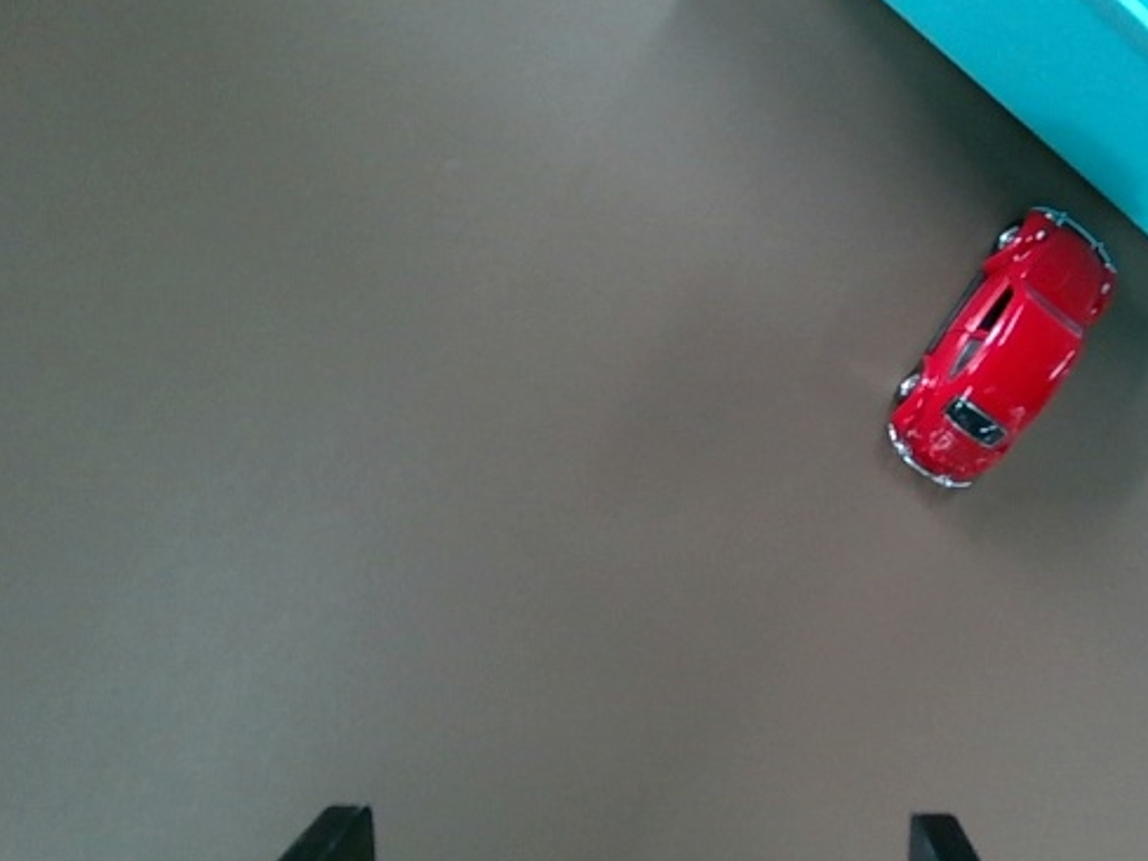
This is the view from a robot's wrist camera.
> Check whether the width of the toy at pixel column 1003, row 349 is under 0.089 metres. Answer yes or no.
Yes
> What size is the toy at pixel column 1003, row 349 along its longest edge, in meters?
About 0.111 metres
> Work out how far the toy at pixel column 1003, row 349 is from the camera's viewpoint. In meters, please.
About 0.333 metres
